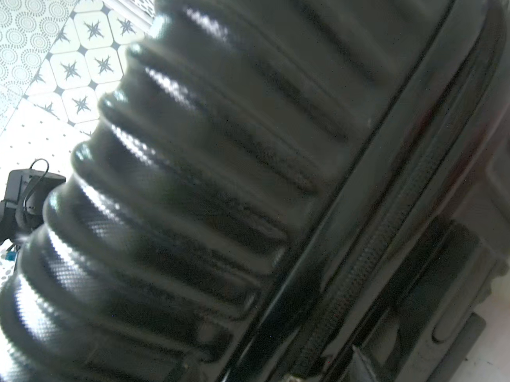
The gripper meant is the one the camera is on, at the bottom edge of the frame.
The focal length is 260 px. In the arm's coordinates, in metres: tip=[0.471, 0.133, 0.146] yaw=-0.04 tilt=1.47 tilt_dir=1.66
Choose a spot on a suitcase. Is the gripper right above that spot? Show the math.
Suitcase: at (307, 191)
Going straight down, the gripper lands at: (286, 372)
Offset right in the image ~ 0.047 m
Offset up in the image ~ 0.028 m
Image right, in the arm's axes = (cos(yaw), sin(yaw)) = (cos(-0.04), sin(-0.04)) = (0.999, -0.040)
Image up, in the arm's axes = (-sin(yaw), cos(yaw)) = (0.040, 0.999)
Move = offset right * image right + offset up * image up = 0.047 * (0.999, -0.040) + 0.028 * (0.040, 0.999) = (0.048, 0.026) m
Target = tip + move = (0.471, 0.133) + (0.048, 0.026) = (0.519, 0.159) m
Length of the move = sqrt(0.048**2 + 0.026**2) = 0.055 m
Lined up (within 0.02 m)? 0.055 >= 0.02, so no
